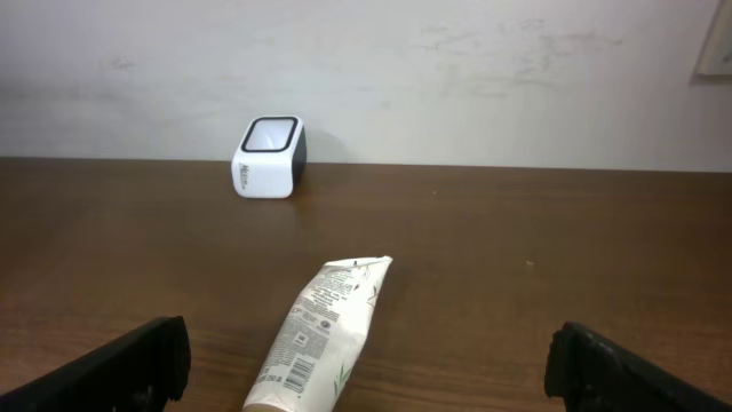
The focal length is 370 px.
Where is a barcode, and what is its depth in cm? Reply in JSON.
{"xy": [301, 371], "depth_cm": 23.7}
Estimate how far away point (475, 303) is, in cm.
34.2
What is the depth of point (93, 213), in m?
0.536
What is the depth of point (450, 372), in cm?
28.0
